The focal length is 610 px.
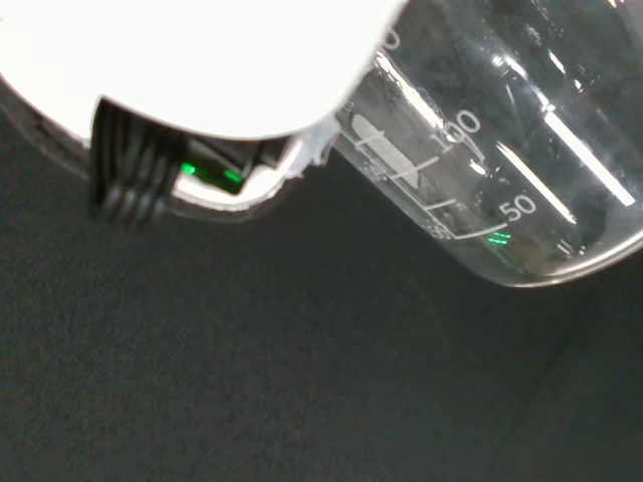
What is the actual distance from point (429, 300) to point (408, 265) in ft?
0.077

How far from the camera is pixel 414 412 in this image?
32.6 centimetres

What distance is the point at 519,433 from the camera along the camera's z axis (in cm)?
35.4

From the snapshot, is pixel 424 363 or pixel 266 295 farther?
pixel 424 363

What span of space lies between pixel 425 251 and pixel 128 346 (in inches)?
5.82

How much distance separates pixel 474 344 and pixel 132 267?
0.182m

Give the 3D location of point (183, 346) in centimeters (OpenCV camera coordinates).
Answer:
(-6.3, 4.7, 27.6)

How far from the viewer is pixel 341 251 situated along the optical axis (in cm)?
29.3

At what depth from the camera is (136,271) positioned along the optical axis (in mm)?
262

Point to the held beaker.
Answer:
(501, 152)

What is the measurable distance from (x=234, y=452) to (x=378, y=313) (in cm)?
9.6

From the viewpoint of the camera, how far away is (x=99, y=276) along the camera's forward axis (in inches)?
10.14

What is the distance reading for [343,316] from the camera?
0.986ft

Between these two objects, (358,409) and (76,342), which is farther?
(358,409)

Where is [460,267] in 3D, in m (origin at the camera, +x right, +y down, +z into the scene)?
(0.070, 0.013, 0.318)

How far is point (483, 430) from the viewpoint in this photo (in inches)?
13.57

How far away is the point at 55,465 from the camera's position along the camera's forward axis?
266 mm

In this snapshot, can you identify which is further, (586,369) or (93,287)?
(586,369)
